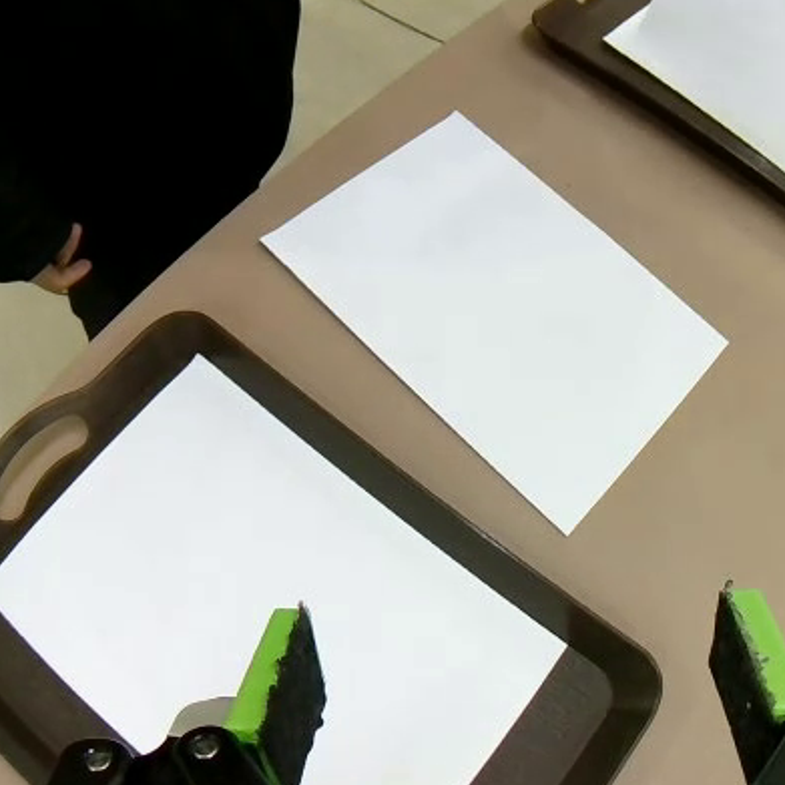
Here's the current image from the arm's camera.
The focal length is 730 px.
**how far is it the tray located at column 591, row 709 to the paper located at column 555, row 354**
about 24.0 cm

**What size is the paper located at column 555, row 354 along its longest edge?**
about 28.9 cm

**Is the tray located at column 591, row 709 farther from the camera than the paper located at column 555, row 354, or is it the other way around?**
the paper

